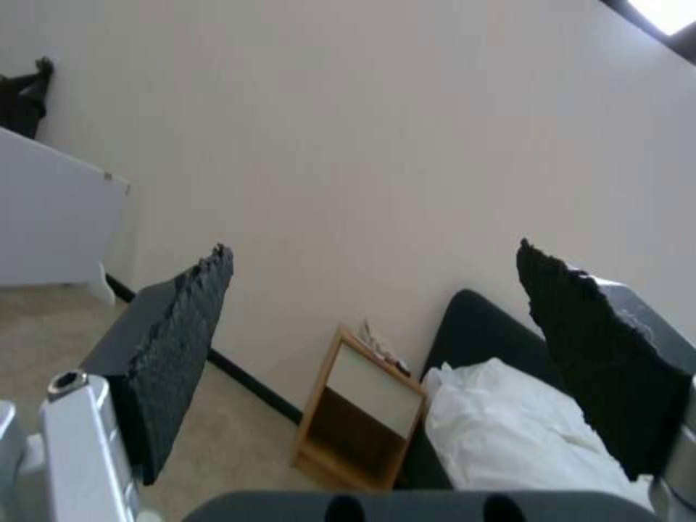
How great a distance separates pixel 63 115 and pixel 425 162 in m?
1.81

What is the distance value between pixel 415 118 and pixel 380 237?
0.47 meters

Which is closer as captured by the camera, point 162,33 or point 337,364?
point 337,364

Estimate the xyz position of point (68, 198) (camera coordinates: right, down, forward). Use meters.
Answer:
(-1.069, -0.179, 1.342)

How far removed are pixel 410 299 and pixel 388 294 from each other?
0.11m

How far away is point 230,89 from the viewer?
68.99 inches

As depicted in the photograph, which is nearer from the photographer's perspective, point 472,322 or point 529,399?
point 529,399

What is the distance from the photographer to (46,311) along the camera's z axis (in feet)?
4.17

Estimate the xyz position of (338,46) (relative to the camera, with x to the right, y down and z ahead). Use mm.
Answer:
(-48, -792, 1741)

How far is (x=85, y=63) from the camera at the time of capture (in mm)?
1760

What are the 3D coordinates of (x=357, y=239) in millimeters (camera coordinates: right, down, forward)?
(41, -79, 1735)

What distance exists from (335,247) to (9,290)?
1.24 meters

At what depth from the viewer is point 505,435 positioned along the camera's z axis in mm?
931

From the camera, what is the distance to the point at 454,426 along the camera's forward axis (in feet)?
3.69

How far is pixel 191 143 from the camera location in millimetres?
1751

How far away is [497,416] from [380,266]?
0.82 meters

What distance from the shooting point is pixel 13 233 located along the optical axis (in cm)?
118.3

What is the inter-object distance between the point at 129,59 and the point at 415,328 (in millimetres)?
1735

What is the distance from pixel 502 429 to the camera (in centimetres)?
95.8

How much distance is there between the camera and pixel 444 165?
1738 millimetres
